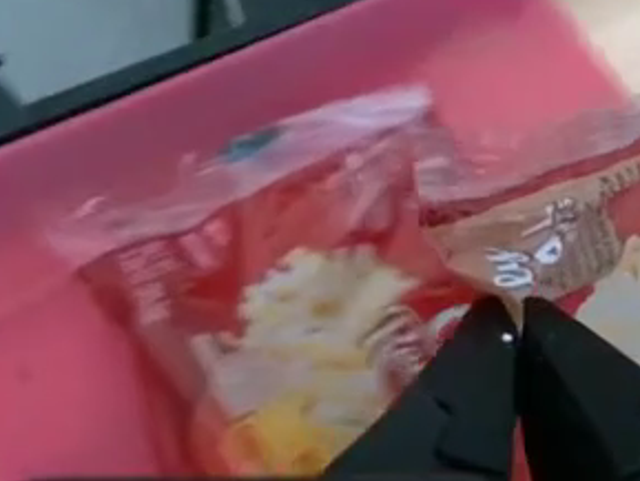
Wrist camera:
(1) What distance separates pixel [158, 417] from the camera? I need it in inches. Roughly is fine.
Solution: 8 in
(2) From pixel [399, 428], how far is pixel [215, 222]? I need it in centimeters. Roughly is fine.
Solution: 12 cm
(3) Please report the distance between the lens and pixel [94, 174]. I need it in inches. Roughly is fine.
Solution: 7 in
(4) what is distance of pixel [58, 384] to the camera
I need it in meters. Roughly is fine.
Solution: 0.20 m
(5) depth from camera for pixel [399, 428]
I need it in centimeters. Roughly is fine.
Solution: 7 cm
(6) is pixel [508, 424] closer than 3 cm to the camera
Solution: nope
